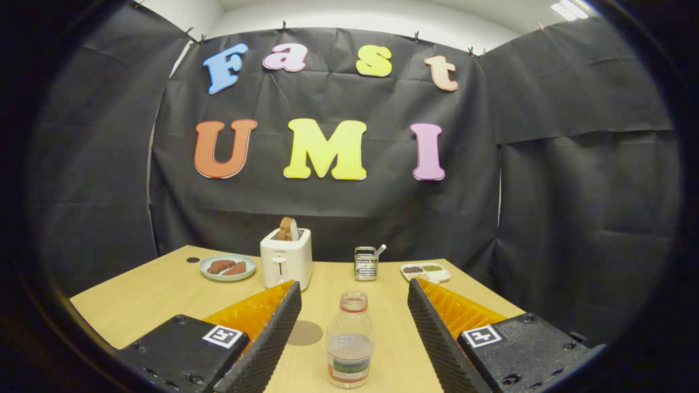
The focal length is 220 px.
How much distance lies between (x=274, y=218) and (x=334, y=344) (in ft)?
2.452

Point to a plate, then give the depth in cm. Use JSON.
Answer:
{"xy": [227, 278], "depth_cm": 53.1}

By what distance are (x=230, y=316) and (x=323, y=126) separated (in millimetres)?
959

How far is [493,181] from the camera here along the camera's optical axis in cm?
97.1

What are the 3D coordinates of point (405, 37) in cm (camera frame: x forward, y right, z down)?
(100.2, 33.2, -111.0)

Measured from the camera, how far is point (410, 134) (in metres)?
0.958

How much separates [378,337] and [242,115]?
1.092m

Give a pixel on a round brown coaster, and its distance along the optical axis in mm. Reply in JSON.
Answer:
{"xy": [305, 333], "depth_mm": 342}

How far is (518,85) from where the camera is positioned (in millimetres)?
778

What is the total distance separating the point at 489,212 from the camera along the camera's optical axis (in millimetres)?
971

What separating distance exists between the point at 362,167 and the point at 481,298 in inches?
28.11

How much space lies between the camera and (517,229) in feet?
2.802

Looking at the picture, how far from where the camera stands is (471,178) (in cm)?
97.6

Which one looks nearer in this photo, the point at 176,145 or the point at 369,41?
the point at 176,145

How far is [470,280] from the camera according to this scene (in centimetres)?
59.7

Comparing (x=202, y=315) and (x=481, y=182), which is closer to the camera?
(x=202, y=315)

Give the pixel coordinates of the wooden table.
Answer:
[150, 294]

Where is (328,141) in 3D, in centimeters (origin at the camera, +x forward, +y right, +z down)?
(93.3, -9.0, -27.2)

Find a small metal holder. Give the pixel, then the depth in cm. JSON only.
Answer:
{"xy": [366, 263], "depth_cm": 63.7}

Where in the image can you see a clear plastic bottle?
[349,340]

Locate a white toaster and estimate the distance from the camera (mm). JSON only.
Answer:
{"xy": [285, 258], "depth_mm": 519}

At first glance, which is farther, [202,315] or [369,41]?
[369,41]

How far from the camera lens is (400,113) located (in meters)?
0.972
